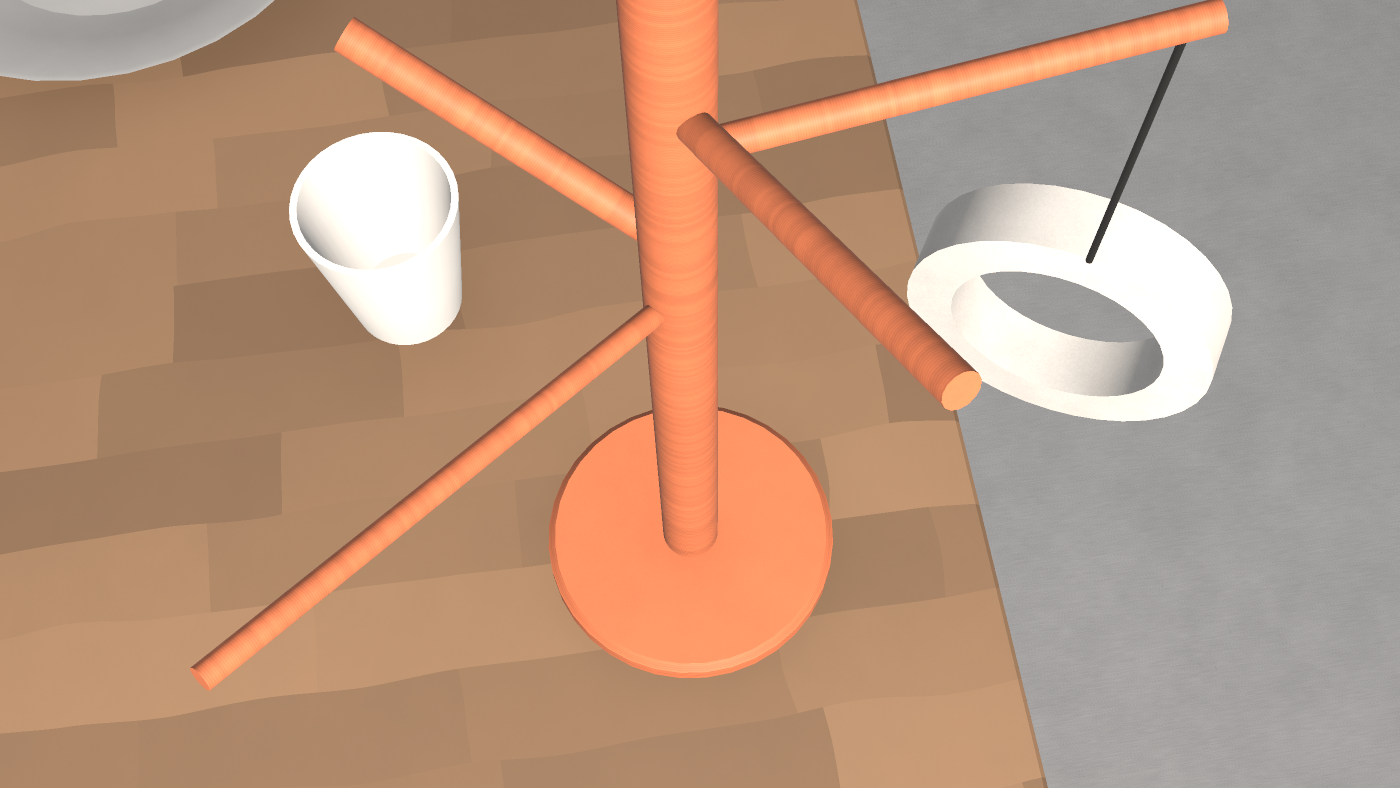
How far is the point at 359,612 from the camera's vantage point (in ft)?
2.14

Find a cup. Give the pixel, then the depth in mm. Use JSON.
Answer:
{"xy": [384, 226], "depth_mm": 701}

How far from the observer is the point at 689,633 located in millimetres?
632

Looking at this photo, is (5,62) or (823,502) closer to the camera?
(823,502)

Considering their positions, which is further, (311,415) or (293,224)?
(311,415)

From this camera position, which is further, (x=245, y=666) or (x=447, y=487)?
(x=245, y=666)

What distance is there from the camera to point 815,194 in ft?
2.41

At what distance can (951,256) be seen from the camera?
1.760 ft

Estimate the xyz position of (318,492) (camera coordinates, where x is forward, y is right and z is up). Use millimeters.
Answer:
(675, -162, -42)

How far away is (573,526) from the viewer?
65.2cm

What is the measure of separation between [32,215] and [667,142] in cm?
46.9

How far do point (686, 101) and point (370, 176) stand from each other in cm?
34.0

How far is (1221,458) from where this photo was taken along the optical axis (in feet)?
5.07

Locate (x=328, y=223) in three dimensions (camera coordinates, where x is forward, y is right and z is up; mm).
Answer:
(672, -157, 72)

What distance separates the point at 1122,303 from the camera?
51.8 centimetres

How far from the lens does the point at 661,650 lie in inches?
24.78

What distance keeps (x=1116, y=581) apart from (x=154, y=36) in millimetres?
1044

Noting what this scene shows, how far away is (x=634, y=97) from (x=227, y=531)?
1.230 ft
